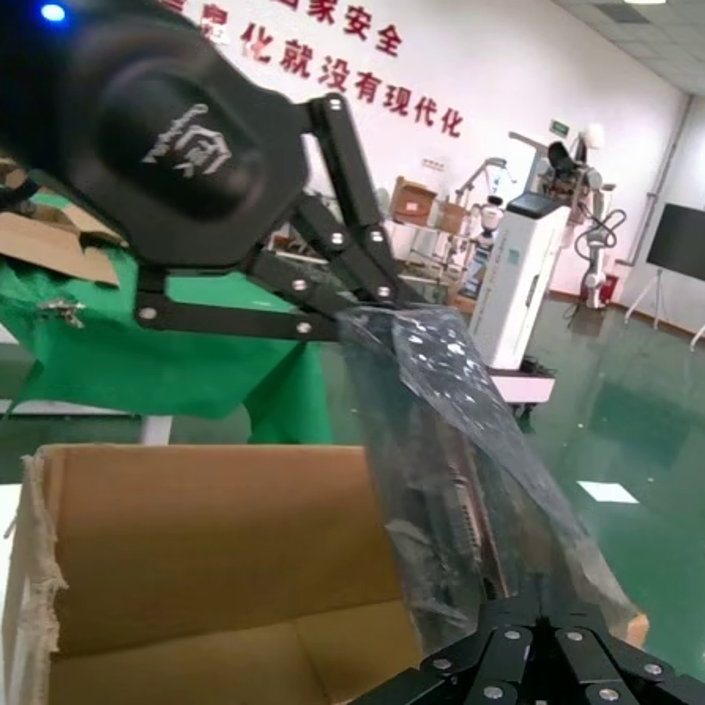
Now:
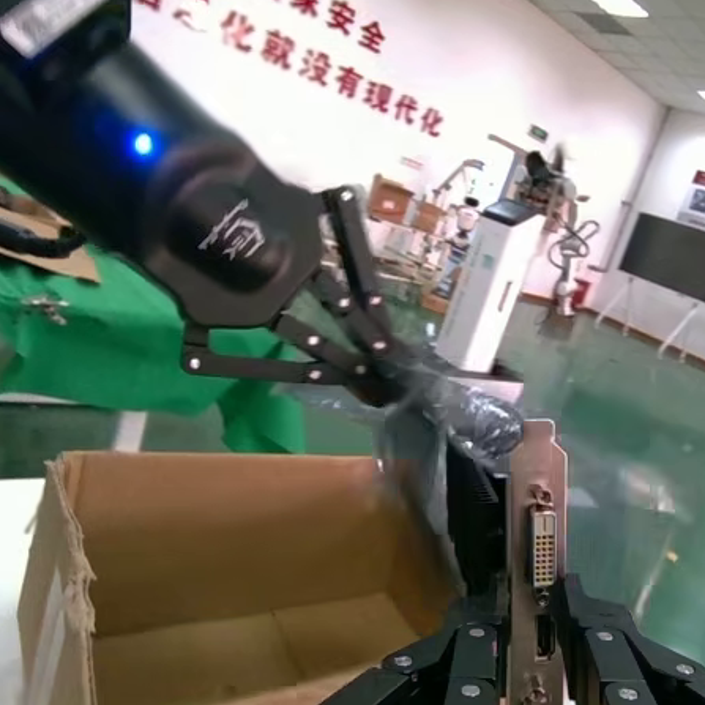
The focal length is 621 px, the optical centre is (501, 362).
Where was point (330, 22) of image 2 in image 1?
[347, 29]
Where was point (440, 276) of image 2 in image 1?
[466, 277]
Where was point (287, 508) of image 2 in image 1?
[302, 505]
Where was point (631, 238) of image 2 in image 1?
[658, 230]
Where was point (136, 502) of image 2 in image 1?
[132, 501]
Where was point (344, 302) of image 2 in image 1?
[337, 237]
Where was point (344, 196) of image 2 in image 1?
[332, 104]
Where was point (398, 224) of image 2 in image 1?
[422, 226]
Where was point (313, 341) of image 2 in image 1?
[299, 286]
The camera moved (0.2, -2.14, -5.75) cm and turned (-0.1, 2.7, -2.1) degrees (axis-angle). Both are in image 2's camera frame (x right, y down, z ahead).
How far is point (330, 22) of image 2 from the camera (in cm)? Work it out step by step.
Same point in image 1: (347, 29)
Lens distortion: small
Without the rotation = (347, 29) rotated by (0.1, -2.7, 2.1) degrees = (328, 17)
Disparity in y = 17 − 22 = -5 px, too small to triangulate
Depth ≈ 555.4 cm
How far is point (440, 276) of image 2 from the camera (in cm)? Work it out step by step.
Same point in image 1: (466, 277)
Lens distortion: small
Without the rotation = (466, 277) rotated by (0.1, -2.7, 2.1) degrees = (440, 274)
Disparity in y = 274 − 276 = -2 px, too small to triangulate
Depth ≈ 594.8 cm
